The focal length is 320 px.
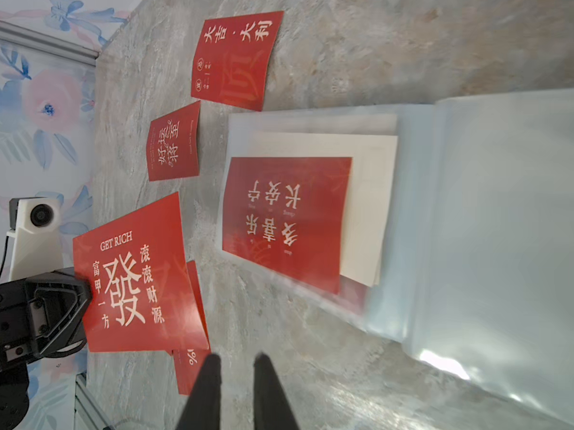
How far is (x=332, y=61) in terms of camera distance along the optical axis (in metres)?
0.271

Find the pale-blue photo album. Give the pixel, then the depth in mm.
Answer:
[549,223], 174 mm

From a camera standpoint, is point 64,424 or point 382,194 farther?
point 64,424

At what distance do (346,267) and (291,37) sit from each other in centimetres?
20.6

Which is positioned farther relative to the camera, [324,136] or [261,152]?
[261,152]

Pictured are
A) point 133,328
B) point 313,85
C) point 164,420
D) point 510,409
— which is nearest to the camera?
point 510,409

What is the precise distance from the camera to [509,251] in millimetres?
184

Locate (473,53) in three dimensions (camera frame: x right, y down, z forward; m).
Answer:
(0.112, -0.093, 0.208)

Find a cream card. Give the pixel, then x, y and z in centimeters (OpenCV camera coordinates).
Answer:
(371,198), at (5.5, -1.1, 22.7)

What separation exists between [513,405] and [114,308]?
10.07 inches

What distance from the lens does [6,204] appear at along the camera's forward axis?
0.614 meters

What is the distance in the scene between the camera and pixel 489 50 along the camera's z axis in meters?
0.203

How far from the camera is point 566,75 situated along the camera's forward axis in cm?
18.3

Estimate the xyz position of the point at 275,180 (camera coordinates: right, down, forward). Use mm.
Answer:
(-13, -30, 286)

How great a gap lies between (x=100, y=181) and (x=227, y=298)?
469 mm

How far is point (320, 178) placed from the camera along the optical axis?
0.828 ft

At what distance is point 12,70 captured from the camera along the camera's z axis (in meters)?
0.617

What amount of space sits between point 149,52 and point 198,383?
1.827 ft

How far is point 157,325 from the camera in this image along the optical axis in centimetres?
21.3
